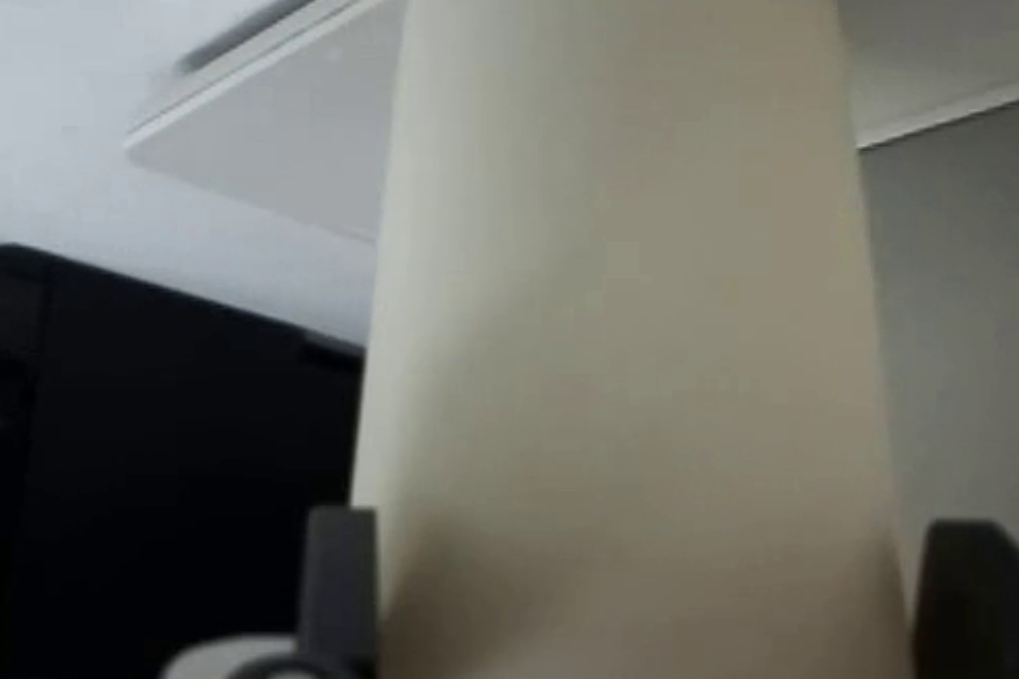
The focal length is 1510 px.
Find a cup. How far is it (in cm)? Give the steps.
Position in the image: (644, 362)
Edges: (354, 454), (886, 396)
Size in pixels = sqrt((886 - 354)^2 + (454 - 396)^2) = 535 px
Physical size: about 6.3 cm
Depth = focal length * physical size / size in pixels = 1510 * 6.3 / 535 = 17.8 cm
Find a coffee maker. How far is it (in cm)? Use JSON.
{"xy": [137, 465], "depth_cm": 47.1}
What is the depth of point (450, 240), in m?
0.18
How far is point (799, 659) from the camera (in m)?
0.16
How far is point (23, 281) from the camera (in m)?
0.46
